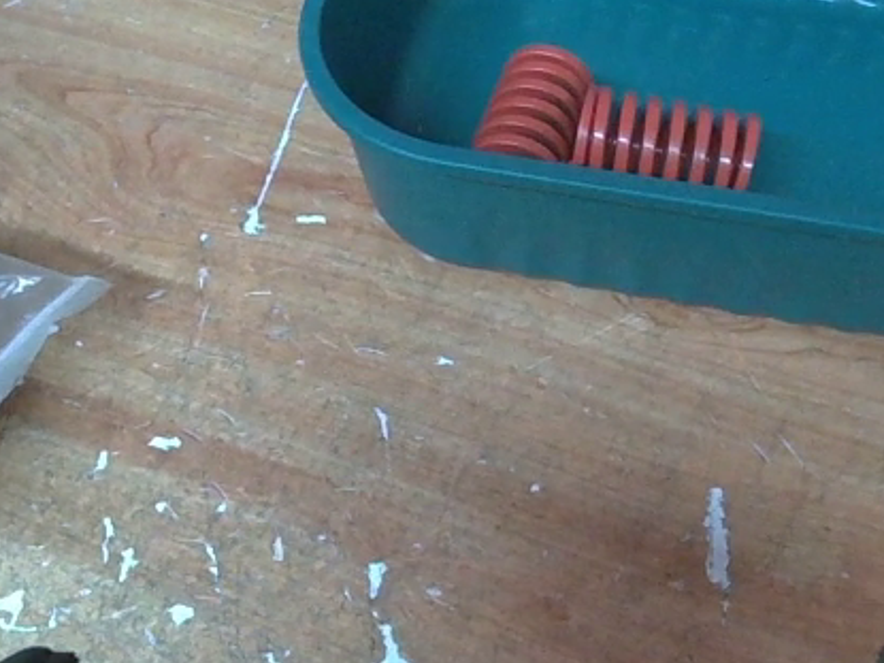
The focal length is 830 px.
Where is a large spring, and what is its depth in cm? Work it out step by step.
Pixel: (548, 114)
Edges: (493, 94), (759, 135)
Span in the image = √((759 − 493)² + (135 − 94)²) = 269 px
Physical span ≈ 7.9 cm
Distance from the camera = focal length × physical span ÷ span in the image = 830 × 7.9 ÷ 269 = 24.4 cm
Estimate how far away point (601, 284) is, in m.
0.242
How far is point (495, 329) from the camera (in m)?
0.248
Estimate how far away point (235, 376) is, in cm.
24.4
